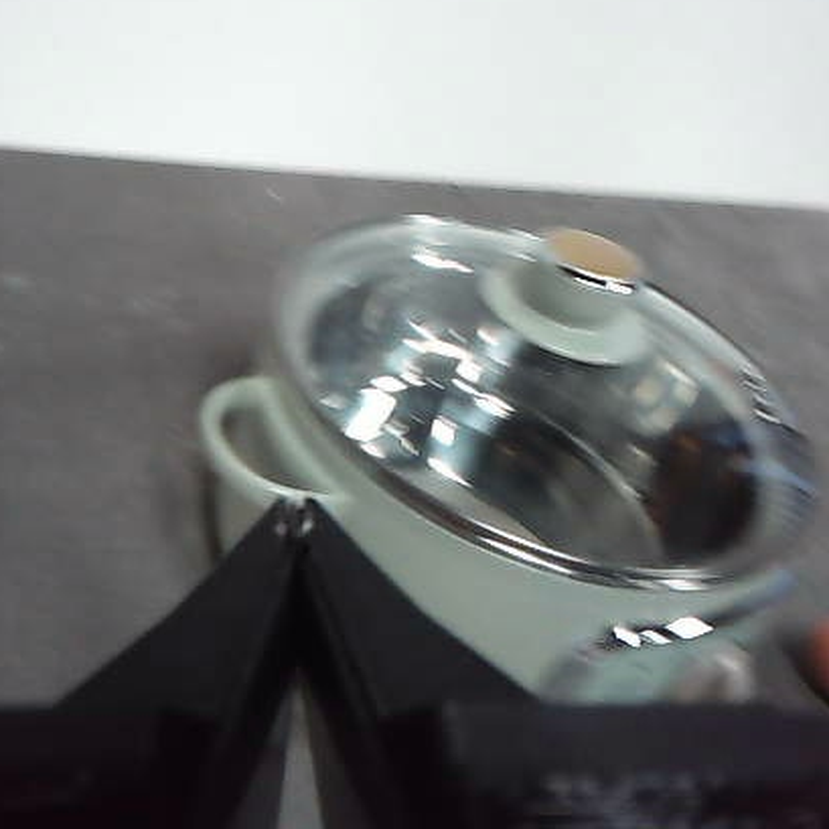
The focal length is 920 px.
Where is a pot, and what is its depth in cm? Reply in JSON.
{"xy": [570, 469], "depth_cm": 48.7}
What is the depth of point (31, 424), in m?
0.495
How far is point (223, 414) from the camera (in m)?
0.354
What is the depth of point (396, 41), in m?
0.789
